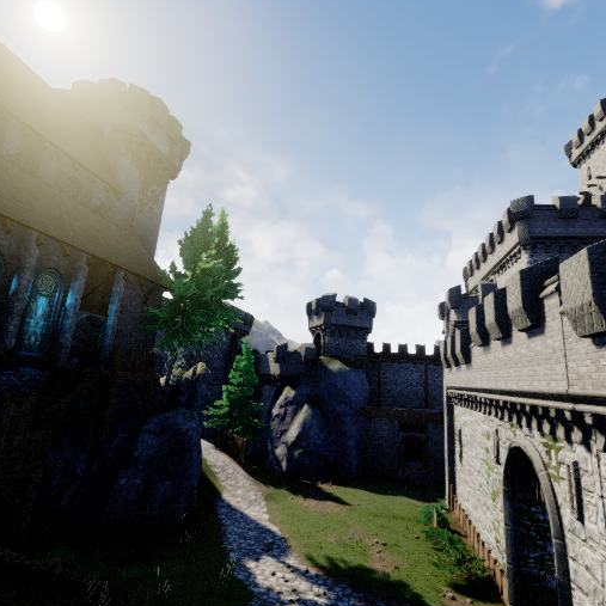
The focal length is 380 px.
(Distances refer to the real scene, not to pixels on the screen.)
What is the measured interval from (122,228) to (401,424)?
103 ft

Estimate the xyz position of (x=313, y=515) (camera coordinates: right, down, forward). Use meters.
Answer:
(0.77, 13.36, 25.28)

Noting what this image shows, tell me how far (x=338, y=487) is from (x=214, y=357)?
27.4 m

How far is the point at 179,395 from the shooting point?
88.9 feet

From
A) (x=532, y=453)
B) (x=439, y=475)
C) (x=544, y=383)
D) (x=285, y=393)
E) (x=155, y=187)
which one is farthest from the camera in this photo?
(x=285, y=393)

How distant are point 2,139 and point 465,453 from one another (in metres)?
30.9

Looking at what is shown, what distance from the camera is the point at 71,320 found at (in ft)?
63.7

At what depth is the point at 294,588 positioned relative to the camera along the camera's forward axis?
1658 cm

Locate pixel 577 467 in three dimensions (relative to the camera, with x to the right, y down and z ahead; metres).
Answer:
(7.44, 4.42, 10.36)

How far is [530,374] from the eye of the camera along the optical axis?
1240 cm

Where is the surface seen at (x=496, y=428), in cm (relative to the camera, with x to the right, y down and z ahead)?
(891, 569, 1760)

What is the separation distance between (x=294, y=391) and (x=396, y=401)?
40.3ft

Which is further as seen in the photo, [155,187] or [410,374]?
[410,374]

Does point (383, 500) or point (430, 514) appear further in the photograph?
point (383, 500)

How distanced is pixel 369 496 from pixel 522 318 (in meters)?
22.2

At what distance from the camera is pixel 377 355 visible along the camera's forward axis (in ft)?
151

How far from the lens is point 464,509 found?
24234mm

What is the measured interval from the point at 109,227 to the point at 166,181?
10.4 meters

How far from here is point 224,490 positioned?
2793 cm

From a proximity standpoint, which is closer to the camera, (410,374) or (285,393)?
(285,393)

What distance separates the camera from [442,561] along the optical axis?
59.3 feet

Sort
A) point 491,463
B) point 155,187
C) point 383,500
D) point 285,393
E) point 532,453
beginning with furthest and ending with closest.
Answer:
point 285,393, point 155,187, point 383,500, point 491,463, point 532,453

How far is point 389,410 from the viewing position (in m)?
37.0
